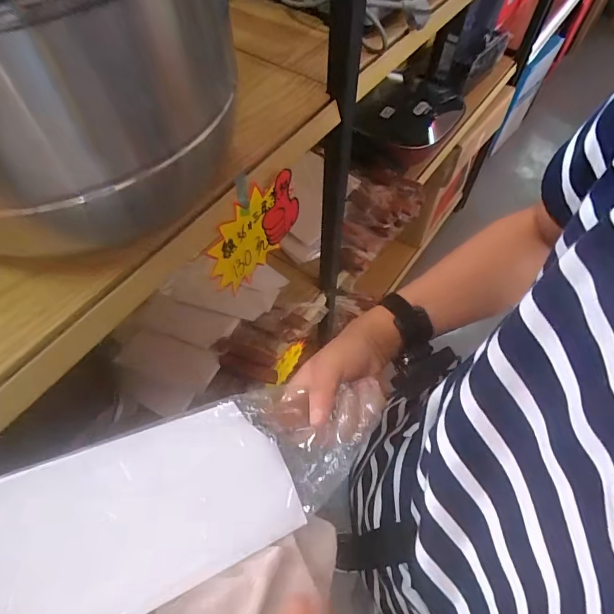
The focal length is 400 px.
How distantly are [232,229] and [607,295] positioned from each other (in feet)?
1.177

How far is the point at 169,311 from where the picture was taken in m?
0.860

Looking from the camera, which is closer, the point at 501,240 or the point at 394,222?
the point at 501,240

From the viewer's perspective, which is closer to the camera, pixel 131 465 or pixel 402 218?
pixel 131 465

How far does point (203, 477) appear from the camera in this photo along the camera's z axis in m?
0.288

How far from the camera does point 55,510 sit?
24.4cm

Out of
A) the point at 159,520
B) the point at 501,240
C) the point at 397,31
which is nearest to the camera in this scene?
the point at 159,520

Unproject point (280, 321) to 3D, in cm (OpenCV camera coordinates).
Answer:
(-5.6, 3.1, 85.9)

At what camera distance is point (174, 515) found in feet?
0.889

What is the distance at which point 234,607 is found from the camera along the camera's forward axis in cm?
24.5

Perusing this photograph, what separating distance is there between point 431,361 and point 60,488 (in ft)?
1.143

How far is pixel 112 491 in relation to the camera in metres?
0.262

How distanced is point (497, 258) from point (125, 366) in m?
0.698

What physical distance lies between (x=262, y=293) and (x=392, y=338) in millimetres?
530

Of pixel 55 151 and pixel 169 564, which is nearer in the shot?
pixel 169 564

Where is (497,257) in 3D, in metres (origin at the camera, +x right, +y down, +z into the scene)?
(0.194, -0.051, 0.409)

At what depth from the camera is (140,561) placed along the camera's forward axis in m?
0.250

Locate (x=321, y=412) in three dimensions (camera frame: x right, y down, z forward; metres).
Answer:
(0.011, 0.085, 0.322)

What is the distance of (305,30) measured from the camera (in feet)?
2.121

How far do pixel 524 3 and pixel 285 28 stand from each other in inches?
61.05

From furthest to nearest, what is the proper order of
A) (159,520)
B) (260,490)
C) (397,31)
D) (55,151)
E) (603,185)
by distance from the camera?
1. (397,31)
2. (55,151)
3. (260,490)
4. (159,520)
5. (603,185)

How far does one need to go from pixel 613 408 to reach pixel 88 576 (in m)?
0.298

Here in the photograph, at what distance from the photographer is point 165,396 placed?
77.3cm
